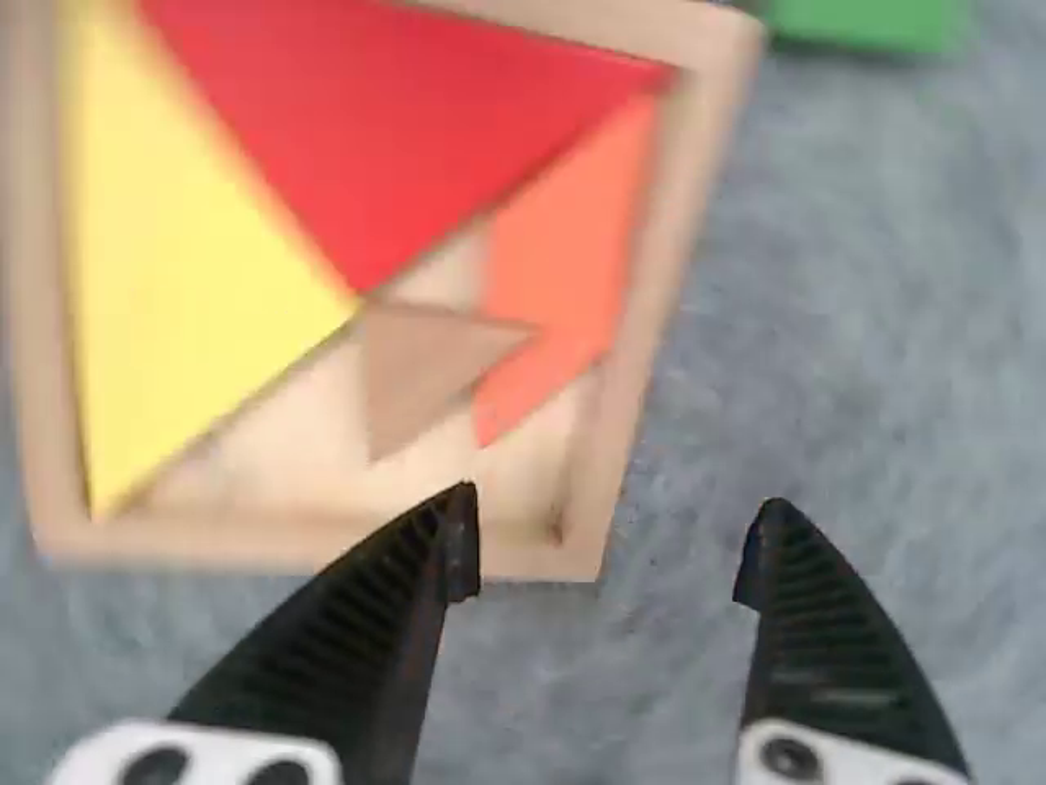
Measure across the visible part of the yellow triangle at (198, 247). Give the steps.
Actual size ≈ 4.3 cm
Edge pixels: (69, 258), (305, 238)
Size in the image = √((305 − 69)² + (258 − 238)²) = 237 px
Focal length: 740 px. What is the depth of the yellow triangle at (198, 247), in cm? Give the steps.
Depth = focal length × actual size ÷ size in the image = 740 × 4.3 ÷ 237 = 13.4 cm
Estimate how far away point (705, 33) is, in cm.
14.2
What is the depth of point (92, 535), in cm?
16.2
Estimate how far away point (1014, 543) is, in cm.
22.3
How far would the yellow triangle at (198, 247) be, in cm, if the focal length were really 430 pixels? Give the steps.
Depth = focal length × actual size ÷ size in the image = 430 × 4.3 ÷ 237 = 7.8 cm
